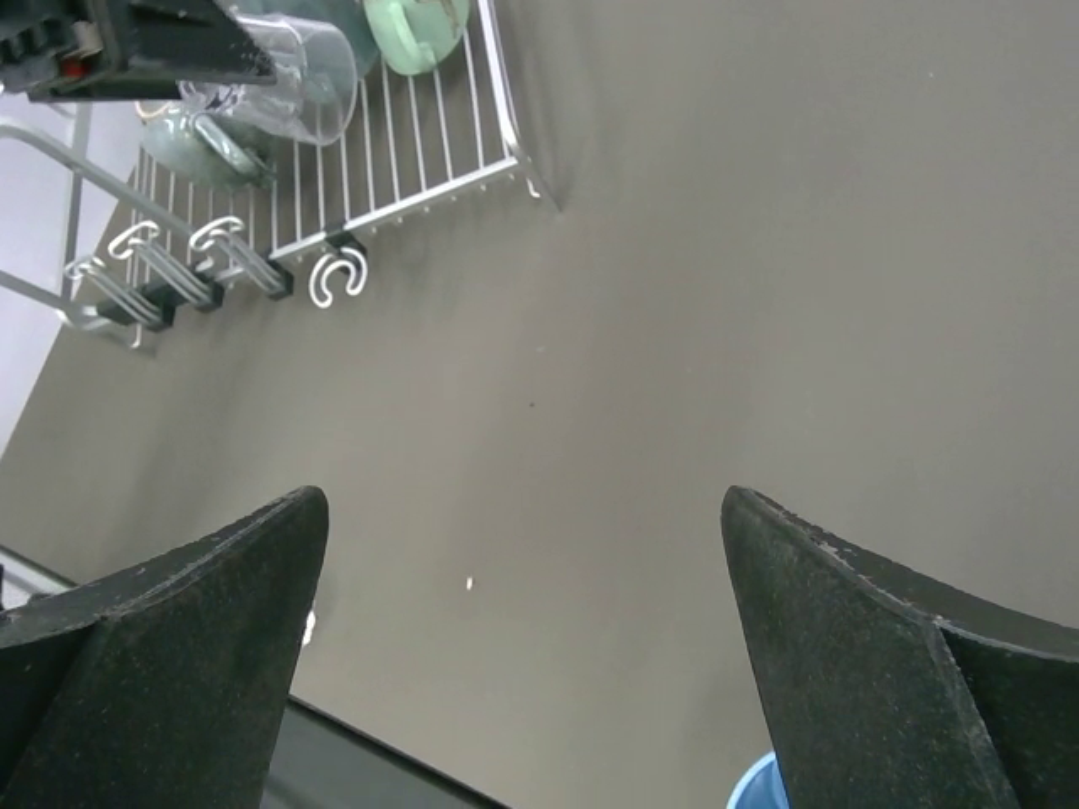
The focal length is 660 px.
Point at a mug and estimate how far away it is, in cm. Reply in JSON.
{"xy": [417, 32], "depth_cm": 50.9}
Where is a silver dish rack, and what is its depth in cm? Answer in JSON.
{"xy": [429, 139], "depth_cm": 57.6}
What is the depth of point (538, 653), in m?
0.425
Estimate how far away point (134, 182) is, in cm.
71.9
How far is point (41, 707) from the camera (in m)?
0.062
